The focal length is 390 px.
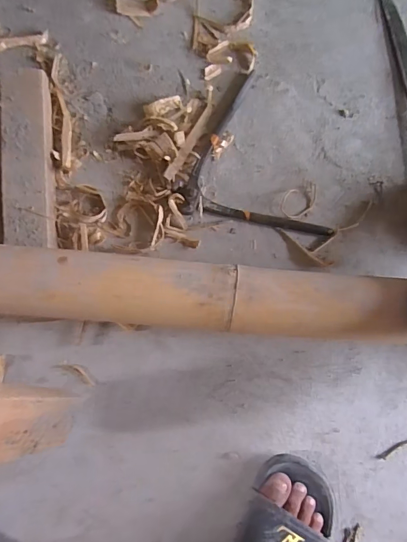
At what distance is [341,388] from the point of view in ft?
1.64

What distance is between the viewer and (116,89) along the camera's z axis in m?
0.56

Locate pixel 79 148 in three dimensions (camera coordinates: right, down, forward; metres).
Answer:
(-0.169, -0.167, 0.549)

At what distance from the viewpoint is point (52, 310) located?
0.42 meters

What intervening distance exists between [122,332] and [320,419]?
0.940ft

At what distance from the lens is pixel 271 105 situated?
0.55m

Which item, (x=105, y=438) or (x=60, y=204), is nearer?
(x=105, y=438)

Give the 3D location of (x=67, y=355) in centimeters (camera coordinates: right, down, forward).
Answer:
(-17.7, 11.1, 50.5)

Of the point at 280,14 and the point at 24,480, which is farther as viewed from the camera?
the point at 280,14

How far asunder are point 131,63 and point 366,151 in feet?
1.15

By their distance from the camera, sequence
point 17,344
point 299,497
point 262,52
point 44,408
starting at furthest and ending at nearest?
point 262,52, point 17,344, point 299,497, point 44,408

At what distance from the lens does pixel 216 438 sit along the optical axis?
49.9cm

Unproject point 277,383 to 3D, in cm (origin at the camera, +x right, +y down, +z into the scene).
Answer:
(9.8, 14.9, 50.0)

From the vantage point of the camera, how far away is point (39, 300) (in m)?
0.41

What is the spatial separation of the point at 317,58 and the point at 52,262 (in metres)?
0.46

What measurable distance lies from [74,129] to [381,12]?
1.519 feet

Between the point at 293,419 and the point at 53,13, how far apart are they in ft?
2.12

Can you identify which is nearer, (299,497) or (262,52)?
(299,497)

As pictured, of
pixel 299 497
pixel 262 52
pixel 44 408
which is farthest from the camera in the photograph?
pixel 262 52

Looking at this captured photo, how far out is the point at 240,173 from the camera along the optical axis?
0.54 m

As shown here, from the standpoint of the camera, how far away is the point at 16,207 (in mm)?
505

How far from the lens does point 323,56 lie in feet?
1.84

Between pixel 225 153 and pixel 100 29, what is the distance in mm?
246
